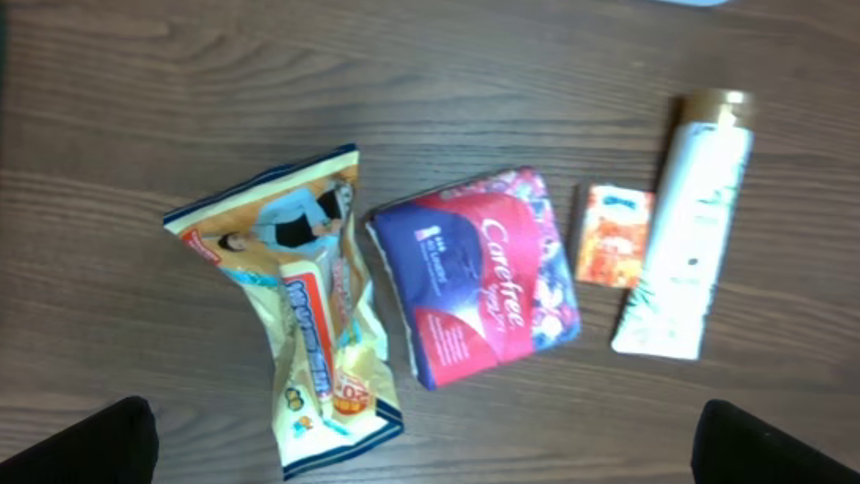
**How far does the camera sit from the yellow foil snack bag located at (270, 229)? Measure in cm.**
~32.2 centimeters.

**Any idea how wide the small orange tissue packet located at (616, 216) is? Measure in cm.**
~5.0 centimeters.

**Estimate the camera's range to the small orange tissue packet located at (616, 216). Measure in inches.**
~15.2 inches.

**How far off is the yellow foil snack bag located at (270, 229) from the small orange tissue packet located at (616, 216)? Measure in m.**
~0.252 meters.

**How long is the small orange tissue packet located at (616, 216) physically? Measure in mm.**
~73 millimeters.

